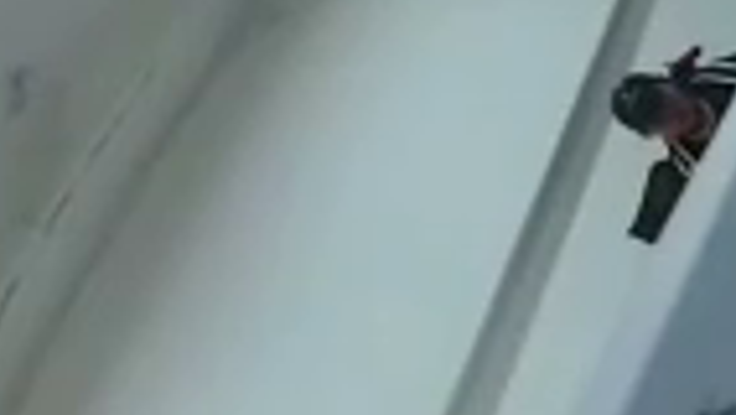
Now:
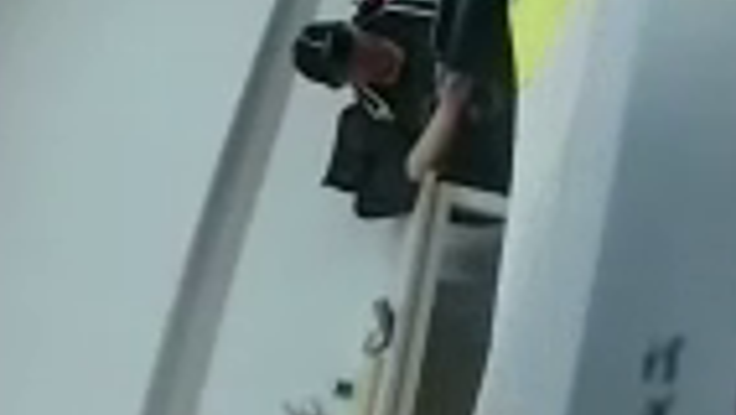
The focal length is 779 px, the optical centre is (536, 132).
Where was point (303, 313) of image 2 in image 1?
[598, 356]
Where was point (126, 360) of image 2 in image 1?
[430, 379]
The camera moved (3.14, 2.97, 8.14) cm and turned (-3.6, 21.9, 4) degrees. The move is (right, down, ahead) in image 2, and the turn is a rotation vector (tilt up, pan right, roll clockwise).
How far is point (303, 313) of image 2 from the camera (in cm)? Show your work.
Same point in image 1: (598, 356)
Lens distortion: too large to triangulate
Depth by eye: about 268.7 cm
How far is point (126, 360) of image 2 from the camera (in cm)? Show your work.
Same point in image 1: (430, 379)
Lens distortion: too large to triangulate
Depth by eye: about 237.0 cm
